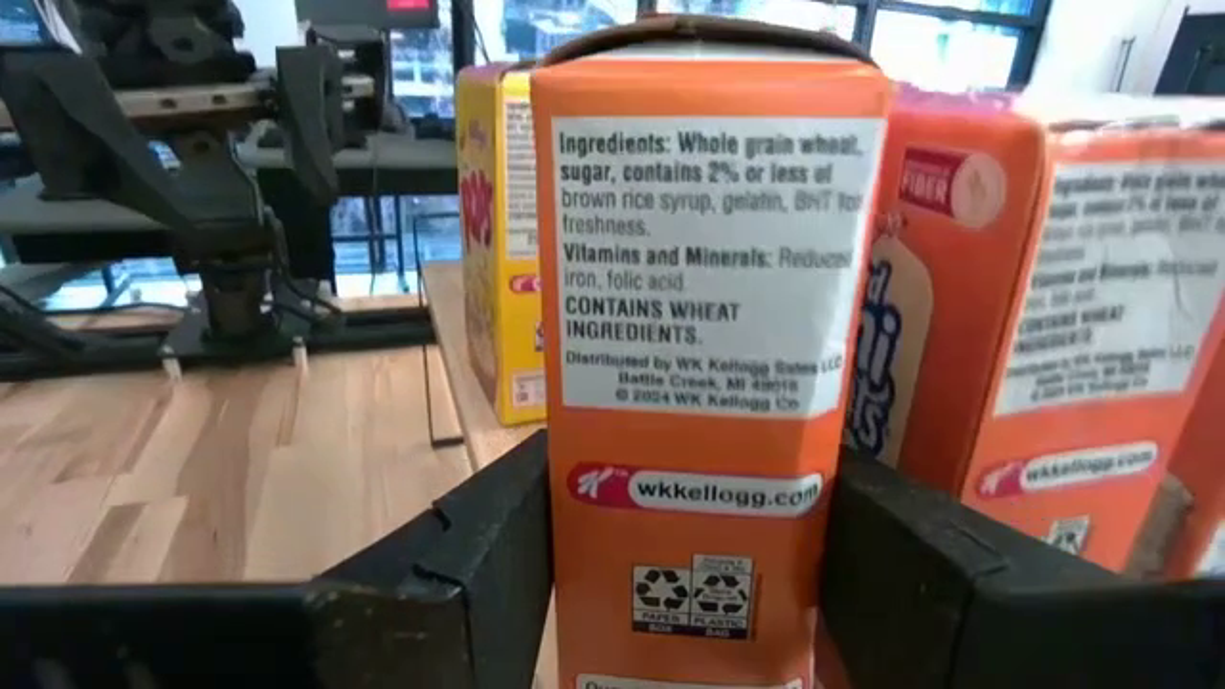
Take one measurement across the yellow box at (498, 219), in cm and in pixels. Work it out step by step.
Real size: about 12.3 cm
Endpoints: (492, 66), (507, 424)
Size in the image = sqrt((507 - 492)^2 + (424 - 66)^2) = 358 px
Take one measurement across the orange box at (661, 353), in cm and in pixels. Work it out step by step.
Real size: about 3.8 cm
Endpoints: (546, 353), (848, 353)
Size in the image = 848 - 546 = 302 px
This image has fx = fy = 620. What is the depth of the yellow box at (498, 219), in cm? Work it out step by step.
Depth = focal length * real size / size in the image = 620 * 12.3 / 358 = 21.3 cm
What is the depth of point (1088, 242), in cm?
8.3
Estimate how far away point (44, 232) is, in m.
0.81
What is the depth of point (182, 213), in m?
0.24
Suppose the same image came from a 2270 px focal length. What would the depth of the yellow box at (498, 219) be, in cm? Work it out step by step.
Depth = focal length * real size / size in the image = 2270 * 12.3 / 358 = 78.0 cm
